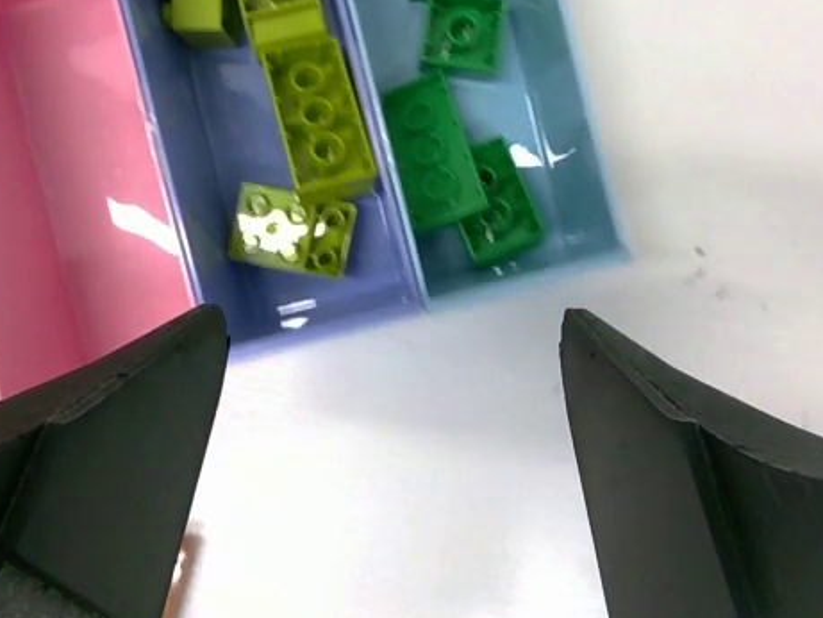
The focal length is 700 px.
Is the Euclidean distance from the gripper fingertips to the darker blue bin at <216, 116> at most 36 centimeters?
1: No
2: Yes
2
Someone wants to drag the light blue bin at <536, 79> to the darker blue bin at <216, 116>. Do they drag it right or left in the picture?
1: left
2: right
1
In terms of the image's left and right, which way does the darker blue bin at <216, 116> go to reach the pink bin at <27, 133>?
1: right
2: left
2
